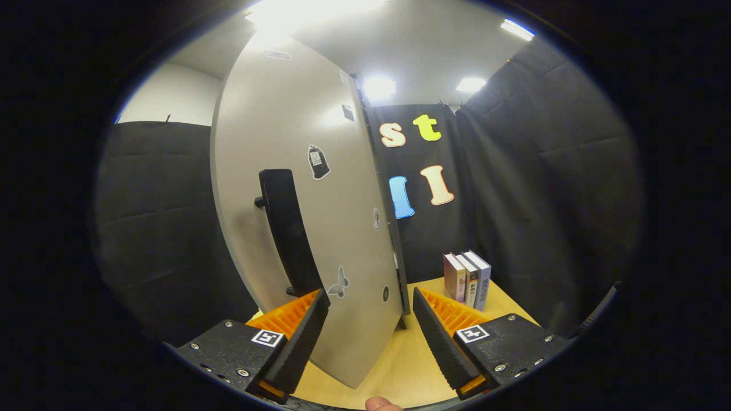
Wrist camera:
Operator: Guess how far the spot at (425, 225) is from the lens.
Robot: 123 cm
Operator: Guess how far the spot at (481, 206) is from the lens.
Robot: 111 cm
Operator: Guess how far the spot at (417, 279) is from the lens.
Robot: 119 cm
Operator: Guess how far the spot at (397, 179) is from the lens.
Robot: 129 cm
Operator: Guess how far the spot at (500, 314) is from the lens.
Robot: 43 cm
